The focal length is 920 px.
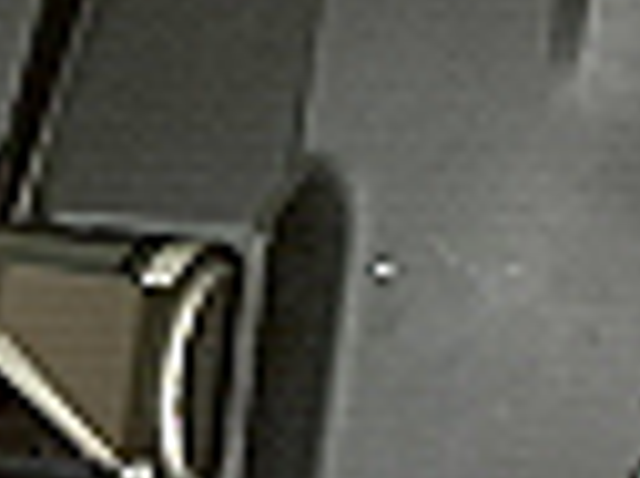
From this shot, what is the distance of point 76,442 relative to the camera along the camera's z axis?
353mm

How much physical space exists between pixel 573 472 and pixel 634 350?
6.0 cm

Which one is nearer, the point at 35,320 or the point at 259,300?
the point at 35,320

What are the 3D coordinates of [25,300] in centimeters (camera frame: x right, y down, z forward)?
(-10.6, 2.2, 32.8)

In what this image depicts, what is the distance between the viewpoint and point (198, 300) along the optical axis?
393 millimetres

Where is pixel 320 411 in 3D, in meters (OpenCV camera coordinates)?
(0.000, 0.081, 0.437)

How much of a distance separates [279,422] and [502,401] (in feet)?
0.337

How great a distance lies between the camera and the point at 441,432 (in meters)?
0.424

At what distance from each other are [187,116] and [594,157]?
235 millimetres

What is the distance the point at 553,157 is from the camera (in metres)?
0.442

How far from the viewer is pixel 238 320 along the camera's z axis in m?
0.419

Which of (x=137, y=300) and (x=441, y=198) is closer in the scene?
(x=137, y=300)

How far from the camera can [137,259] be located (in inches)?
15.62

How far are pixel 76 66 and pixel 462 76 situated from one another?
26.1cm

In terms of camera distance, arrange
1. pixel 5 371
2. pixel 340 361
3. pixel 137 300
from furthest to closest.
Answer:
pixel 340 361 > pixel 137 300 > pixel 5 371

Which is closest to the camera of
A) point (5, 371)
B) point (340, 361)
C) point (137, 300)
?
point (5, 371)

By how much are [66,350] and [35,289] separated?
0.091 ft

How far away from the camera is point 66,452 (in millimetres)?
359

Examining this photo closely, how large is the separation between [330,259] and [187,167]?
12.3 centimetres

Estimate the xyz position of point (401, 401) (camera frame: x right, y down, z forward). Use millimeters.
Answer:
(37, 75, 430)

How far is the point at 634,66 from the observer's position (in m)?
0.442

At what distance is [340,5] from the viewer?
490 millimetres

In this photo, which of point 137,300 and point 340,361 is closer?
point 137,300
